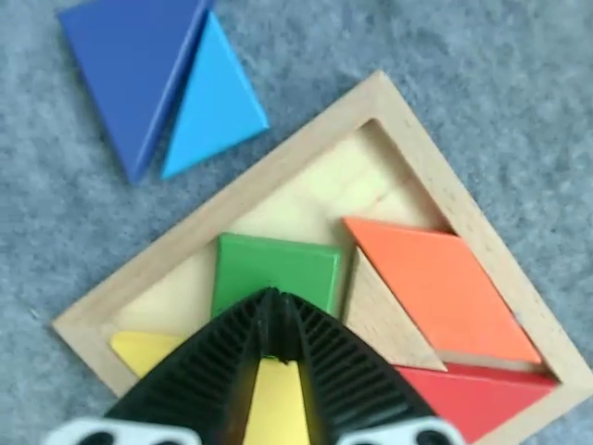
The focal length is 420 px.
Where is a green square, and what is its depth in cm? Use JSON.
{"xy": [278, 268], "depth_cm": 11.8}
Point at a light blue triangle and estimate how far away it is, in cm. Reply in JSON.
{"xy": [213, 103], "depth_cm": 11.2}
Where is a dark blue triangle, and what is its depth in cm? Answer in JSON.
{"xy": [131, 66], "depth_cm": 11.0}
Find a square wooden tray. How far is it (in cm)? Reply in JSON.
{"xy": [435, 176], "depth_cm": 11.8}
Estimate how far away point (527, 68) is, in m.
0.122
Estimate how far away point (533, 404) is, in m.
0.129
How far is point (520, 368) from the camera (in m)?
0.130
